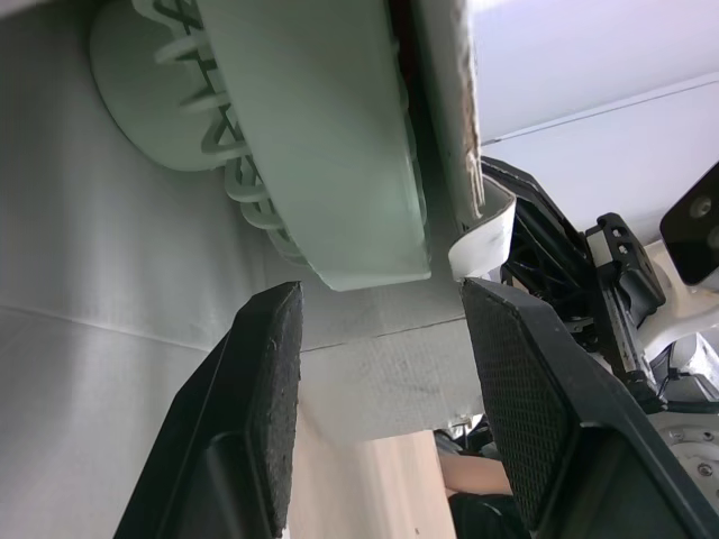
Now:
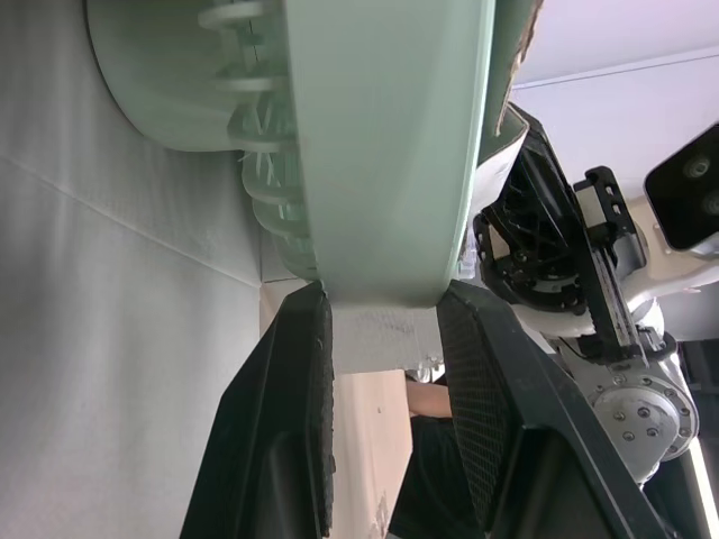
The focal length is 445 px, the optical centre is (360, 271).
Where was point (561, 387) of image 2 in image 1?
on the gripper
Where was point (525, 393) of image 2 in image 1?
on the gripper
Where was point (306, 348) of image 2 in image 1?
on the gripper
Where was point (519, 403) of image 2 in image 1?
on the gripper
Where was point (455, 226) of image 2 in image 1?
moved
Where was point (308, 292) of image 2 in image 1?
on the gripper
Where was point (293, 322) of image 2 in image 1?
on the gripper
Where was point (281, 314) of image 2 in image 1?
on the gripper
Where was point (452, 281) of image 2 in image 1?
on the gripper
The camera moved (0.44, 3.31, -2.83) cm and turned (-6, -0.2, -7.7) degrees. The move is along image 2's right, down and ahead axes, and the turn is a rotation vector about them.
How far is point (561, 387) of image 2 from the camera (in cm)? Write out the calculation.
Same point in image 1: it moves with the camera, so can't triangulate
Estimated depth ≈ 6.4 cm
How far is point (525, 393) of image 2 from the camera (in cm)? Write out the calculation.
Same point in image 1: it moves with the camera, so can't triangulate
Estimated depth ≈ 6.2 cm
